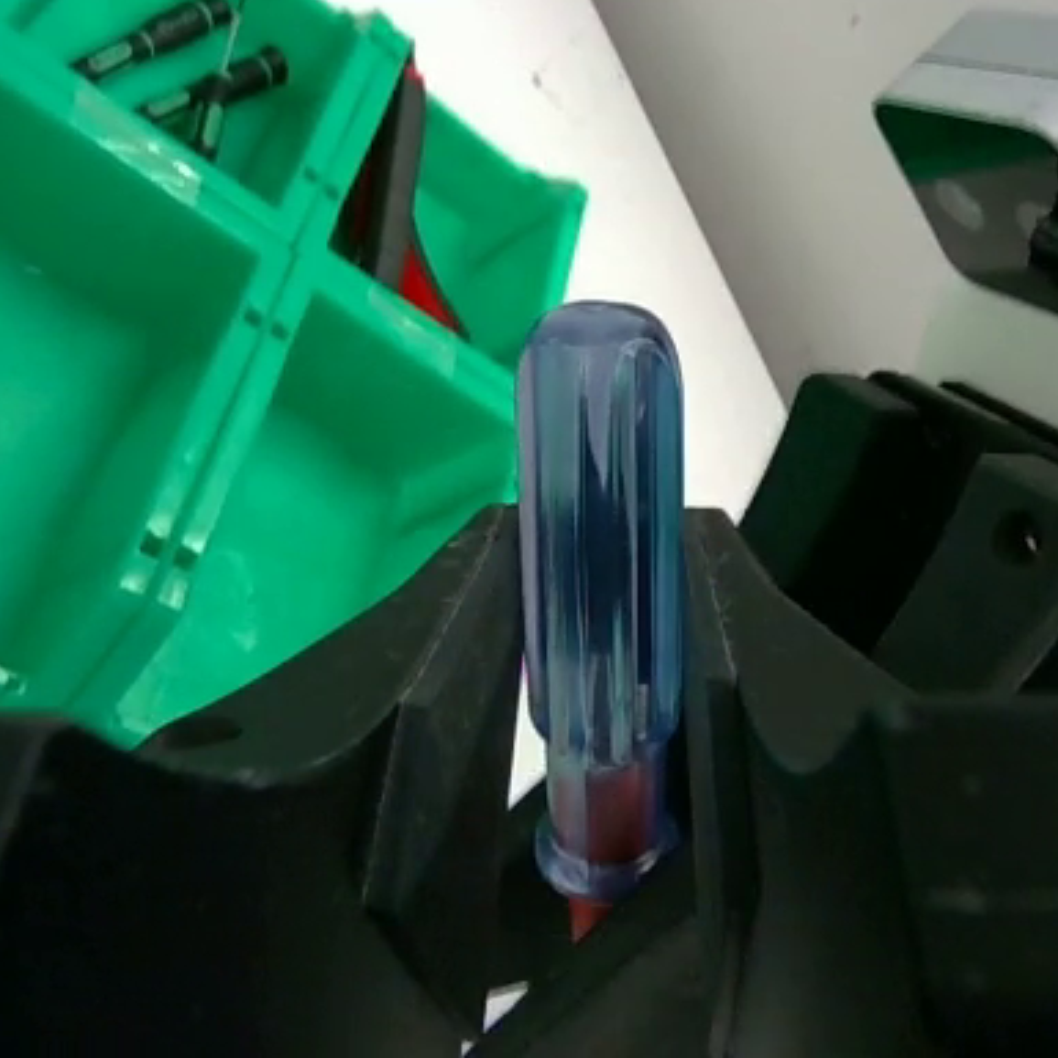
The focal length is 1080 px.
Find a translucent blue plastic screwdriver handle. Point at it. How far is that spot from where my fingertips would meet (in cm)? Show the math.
Where the fingertips would meet: at (599, 531), depth ≈ 14.9 cm
Translucent blue plastic screwdriver handle: at (600, 397), depth ≈ 12.5 cm
Forward = object depth - fingertip depth = 12.5 - 14.9 = -2.4 cm
Right of the fingertips ≈ 0.1 cm
Down from the fingertips ≈ -1.8 cm
Total distance = √(forward² + right² + down²) = √((-2.4)² + 0.1² + (-1.8)²) = 3.0 cm
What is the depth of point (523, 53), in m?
0.675
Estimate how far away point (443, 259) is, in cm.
54.8
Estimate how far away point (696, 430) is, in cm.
66.6
